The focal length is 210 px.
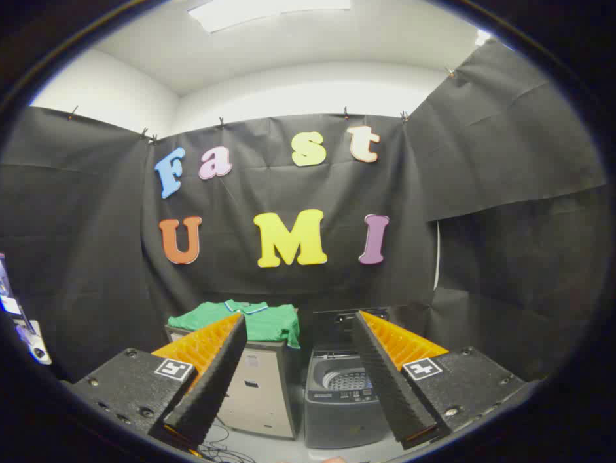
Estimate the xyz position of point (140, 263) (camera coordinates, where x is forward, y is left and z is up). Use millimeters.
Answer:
(1002, 1058, -227)

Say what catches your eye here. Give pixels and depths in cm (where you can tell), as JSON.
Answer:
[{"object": "pale cabinet", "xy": [261, 391]}, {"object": "folded green shirt", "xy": [264, 321], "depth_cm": 60.5}, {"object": "drum", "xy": [351, 380], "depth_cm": 51.0}, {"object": "grey top-loading washing machine", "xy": [340, 404]}]

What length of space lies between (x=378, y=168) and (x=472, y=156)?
585mm

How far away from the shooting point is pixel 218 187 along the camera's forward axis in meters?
1.107

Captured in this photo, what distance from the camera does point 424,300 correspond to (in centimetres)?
96.4

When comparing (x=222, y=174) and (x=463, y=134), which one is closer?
(x=463, y=134)

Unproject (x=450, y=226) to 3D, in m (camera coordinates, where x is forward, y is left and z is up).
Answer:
(0.897, -0.725, 0.031)

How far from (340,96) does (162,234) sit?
170.4cm

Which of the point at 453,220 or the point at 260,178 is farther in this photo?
the point at 260,178

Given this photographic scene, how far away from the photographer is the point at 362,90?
50.21 inches

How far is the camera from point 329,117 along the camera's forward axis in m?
1.130

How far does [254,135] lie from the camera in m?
1.131

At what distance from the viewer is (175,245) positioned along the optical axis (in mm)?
1097

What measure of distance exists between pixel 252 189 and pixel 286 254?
0.439 metres

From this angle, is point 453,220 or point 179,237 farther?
point 179,237

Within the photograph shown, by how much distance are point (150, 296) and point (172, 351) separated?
1413 mm

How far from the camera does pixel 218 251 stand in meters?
1.092

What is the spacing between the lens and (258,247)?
1081 millimetres
